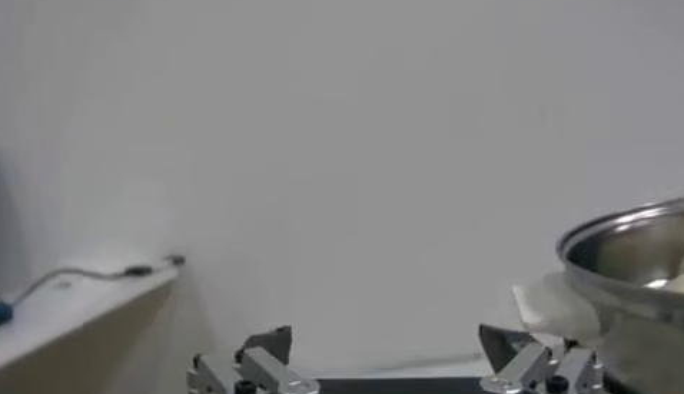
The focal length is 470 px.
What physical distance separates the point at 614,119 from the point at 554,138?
0.076 metres

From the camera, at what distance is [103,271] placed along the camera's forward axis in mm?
761

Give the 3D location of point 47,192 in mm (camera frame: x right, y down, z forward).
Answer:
(-468, -6, 766)

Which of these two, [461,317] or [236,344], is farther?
[236,344]

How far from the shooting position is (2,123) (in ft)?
2.519

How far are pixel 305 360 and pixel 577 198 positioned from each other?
1.491 feet

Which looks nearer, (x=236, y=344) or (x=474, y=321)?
(x=474, y=321)

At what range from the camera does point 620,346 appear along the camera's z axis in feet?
0.846

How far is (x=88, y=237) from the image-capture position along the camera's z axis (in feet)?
2.490

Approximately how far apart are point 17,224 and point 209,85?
403 mm

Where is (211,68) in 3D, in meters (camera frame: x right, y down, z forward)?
(-0.186, -0.183, 0.690)

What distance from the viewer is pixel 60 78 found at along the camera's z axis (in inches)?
29.05

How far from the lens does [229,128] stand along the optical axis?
0.696 metres

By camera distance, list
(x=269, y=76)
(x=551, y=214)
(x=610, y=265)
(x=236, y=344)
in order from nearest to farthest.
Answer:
(x=610, y=265), (x=551, y=214), (x=269, y=76), (x=236, y=344)

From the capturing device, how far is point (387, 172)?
66.0 centimetres

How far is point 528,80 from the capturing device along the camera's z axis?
0.607m

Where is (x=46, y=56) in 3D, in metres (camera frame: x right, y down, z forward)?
(-0.446, -0.211, 0.737)

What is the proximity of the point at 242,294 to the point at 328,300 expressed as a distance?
0.134 m

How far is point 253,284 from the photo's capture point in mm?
713

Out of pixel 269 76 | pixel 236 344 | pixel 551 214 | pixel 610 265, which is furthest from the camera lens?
pixel 236 344

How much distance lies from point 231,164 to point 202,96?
10.4 centimetres

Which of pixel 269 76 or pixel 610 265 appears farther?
pixel 269 76

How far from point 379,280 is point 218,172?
286 mm
